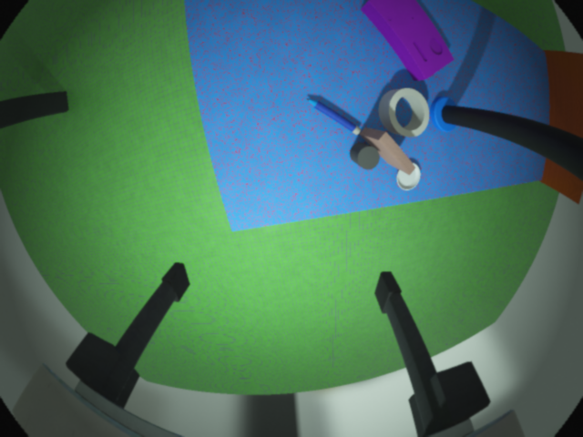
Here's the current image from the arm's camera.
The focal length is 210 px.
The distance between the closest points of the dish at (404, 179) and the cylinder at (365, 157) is 0.083 meters.
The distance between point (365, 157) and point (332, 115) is 0.108 meters.
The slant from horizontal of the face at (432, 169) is 0 degrees.
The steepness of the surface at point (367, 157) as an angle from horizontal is 0 degrees.
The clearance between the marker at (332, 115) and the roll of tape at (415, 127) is 0.056 meters.
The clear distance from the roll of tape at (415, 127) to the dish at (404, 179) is 0.069 meters.
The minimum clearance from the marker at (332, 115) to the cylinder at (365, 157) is 0.020 meters.
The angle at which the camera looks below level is 62 degrees.
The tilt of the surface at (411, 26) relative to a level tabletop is 0 degrees.
